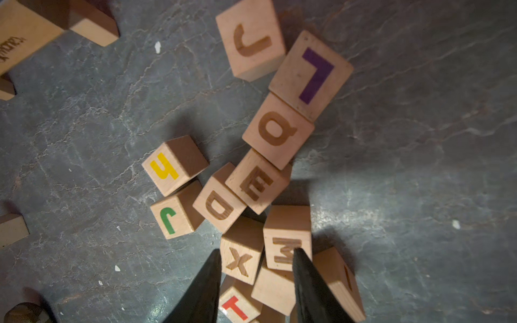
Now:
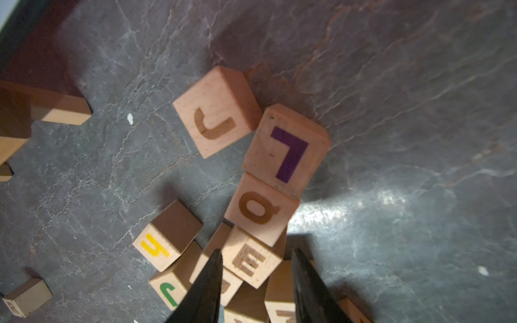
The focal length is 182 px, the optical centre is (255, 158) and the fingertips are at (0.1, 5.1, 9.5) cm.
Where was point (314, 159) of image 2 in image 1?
[337, 82]
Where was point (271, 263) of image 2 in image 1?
[277, 186]
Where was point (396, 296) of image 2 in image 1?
[378, 247]
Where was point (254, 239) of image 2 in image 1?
[266, 161]
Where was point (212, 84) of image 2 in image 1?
[257, 2]
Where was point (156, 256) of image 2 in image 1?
[163, 179]
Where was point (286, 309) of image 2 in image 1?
[284, 236]
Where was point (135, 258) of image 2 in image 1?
[131, 196]
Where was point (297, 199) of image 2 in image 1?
[313, 122]
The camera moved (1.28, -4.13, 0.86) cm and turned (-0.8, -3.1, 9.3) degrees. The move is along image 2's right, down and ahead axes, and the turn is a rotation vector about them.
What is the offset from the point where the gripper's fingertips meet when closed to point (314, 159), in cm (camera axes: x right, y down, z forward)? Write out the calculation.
In image 1: (337, 82)
Lens distortion: small
Without the rotation = (337, 82) rotated by (0.8, 3.1, -9.3) degrees = (336, 64)
Parallax in y = 64 - 159 = -95 px
Pixels from centre = 64 - 158 = -94 px
Depth = (focal length × move down - pixels from centre × move ahead) / parallax = (182 × (-4.13) - (-94) × 0.86) / (-95) = (-751.66 - (-80.84)) / (-95) = -670.82 / (-95) = 7.1 cm
Right of the camera = (x - centre x) × depth / focal length = (314 - 255) × 7.1 / 182 = 2.3 cm
Down from the camera = (y - centre y) × depth / focal length = (159 - 158) × 7.1 / 182 = 0.0 cm
From the fingertips = (right, down, depth) - fingertips = (2.3, 0.0, 7.1) - (0.1, 5.1, 9.5) = (2.2, -5.1, -2.4) cm
Between the fingers? no
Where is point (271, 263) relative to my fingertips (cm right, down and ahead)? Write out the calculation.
In image 1: (277, 186)
Lens distortion: small
Without the rotation = (277, 186) rotated by (0.8, 3.1, -9.3) degrees = (291, 179)
Parallax in y = 179 - 263 = -84 px
Pixels from centre = 179 - 158 = 21 px
Depth = (focal length × move down - pixels from centre × move ahead) / parallax = (182 × (-4.13) - 21 × 0.86) / (-84) = (-751.66 - 18.06) / (-84) = -769.72 / (-84) = 9.2 cm
Right of the camera ≈ 0.8 cm
Down from the camera ≈ 5.0 cm
From the fingertips = (right, down, depth) - fingertips = (0.8, 5.0, 9.2) - (0.1, 5.1, 9.5) = (0.7, -0.1, -0.3) cm
Between the fingers? yes
